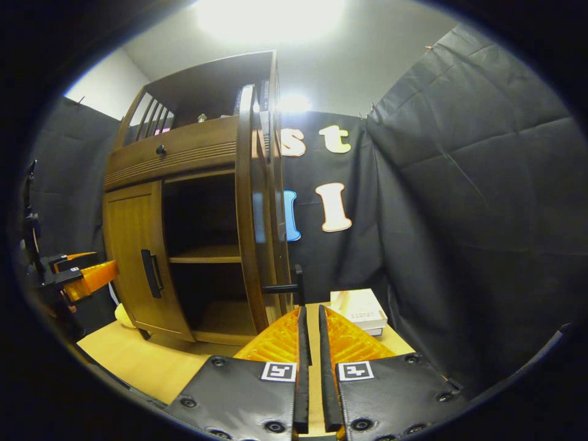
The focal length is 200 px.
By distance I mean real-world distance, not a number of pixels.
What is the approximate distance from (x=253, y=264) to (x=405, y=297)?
3.303 feet

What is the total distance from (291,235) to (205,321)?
71.7 centimetres

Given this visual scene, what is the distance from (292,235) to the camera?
113.1cm

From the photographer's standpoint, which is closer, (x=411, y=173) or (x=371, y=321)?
(x=371, y=321)

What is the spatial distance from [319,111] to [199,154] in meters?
1.27

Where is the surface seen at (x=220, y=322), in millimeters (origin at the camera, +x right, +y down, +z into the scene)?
(-252, 376, 540)

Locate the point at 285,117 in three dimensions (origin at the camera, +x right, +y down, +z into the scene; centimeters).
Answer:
(-7.9, -84.0, 124.3)

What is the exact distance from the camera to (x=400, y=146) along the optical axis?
33.61 inches

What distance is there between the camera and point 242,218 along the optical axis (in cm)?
13.3

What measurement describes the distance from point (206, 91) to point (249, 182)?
906 mm

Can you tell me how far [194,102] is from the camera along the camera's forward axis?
0.72 meters

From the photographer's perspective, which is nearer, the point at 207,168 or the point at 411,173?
the point at 207,168

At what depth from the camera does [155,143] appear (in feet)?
1.33

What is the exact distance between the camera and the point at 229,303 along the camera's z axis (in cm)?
71.8

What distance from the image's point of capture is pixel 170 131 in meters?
0.41

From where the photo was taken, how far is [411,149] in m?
0.76

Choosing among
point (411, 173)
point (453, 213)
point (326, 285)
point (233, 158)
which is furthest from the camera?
point (326, 285)

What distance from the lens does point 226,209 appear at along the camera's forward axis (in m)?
0.82

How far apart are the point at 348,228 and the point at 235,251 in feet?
2.82

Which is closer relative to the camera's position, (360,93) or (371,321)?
(371,321)

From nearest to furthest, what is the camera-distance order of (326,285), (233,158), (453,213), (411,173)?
1. (233,158)
2. (453,213)
3. (411,173)
4. (326,285)

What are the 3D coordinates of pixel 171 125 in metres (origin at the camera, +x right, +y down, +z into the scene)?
(-0.663, -0.573, 0.789)

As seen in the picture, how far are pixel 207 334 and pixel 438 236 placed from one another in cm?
93.2
